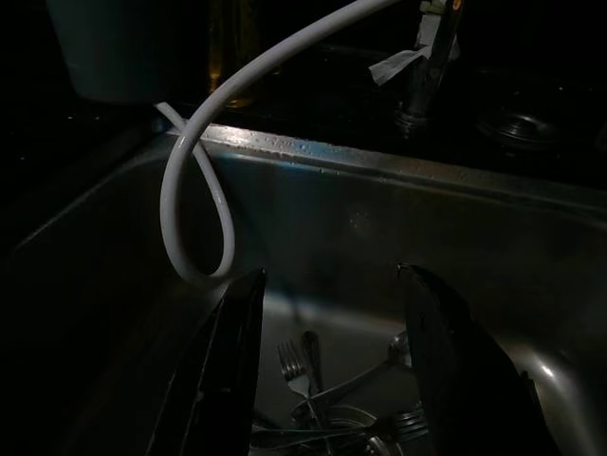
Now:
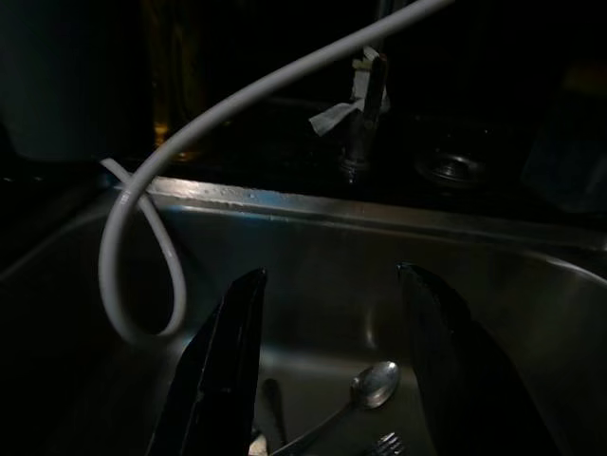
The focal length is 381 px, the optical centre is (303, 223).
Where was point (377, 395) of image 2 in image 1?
hidden
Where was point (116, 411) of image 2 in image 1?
[164, 346]
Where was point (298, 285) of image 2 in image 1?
[343, 241]
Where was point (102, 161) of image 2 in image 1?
[157, 105]
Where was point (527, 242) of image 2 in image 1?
[597, 212]
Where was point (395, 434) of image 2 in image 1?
hidden
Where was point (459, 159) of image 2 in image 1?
[526, 118]
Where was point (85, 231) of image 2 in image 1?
[140, 173]
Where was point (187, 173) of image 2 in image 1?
[239, 121]
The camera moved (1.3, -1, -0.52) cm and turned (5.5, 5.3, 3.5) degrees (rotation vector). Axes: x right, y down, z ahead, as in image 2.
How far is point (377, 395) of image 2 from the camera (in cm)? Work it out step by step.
In image 1: hidden, so can't triangulate
Depth by eye ~ 41.1 cm
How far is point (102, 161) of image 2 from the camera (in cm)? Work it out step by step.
In image 1: (157, 105)
Lens distortion: small
Without the rotation = (157, 105) rotated by (-5.5, -5.3, -3.5) degrees = (113, 150)
Parallax in x = 113 - 102 = 11 px
Pixels from centre = 113 - 303 = -190 px
Depth = (focal length * move right - pixels from centre * move ahead) / parallax = (381 * 1.3 - (-190) * (-0.52)) / 11 = (495.3 - 98.8) / 11 = 396.5 / 11 = 36.0 cm
